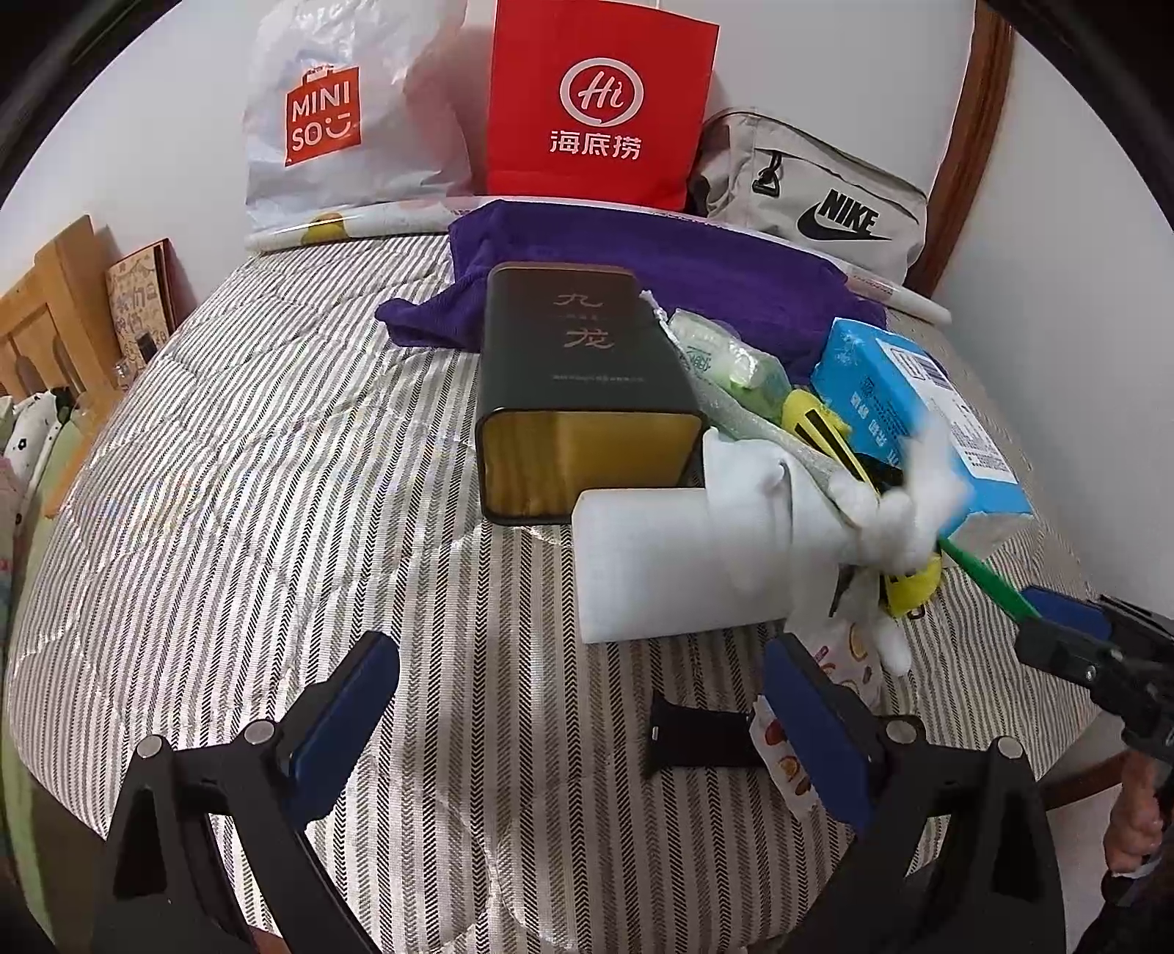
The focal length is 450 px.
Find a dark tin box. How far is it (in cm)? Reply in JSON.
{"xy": [580, 396], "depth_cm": 14.2}
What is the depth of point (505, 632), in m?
0.16
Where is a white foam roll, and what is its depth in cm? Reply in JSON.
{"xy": [675, 566], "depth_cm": 13.8}
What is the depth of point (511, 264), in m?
0.20
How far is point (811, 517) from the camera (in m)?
0.14
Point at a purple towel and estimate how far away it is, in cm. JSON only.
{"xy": [661, 271], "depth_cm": 35.0}
